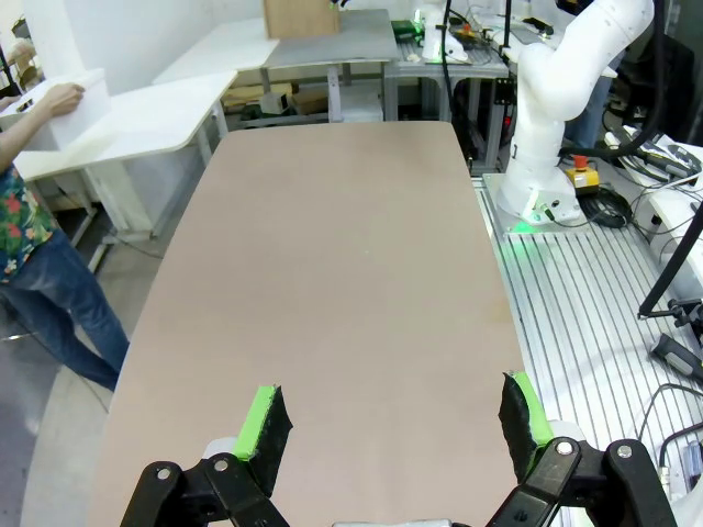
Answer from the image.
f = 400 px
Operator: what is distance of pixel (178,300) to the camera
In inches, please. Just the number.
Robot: 24.7
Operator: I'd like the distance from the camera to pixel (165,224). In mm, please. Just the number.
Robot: 2264
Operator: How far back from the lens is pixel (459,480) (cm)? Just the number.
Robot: 41.7
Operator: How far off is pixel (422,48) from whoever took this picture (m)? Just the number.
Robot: 1.923
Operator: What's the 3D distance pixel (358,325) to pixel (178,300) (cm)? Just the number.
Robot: 30.9
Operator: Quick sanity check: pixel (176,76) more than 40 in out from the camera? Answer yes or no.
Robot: Yes
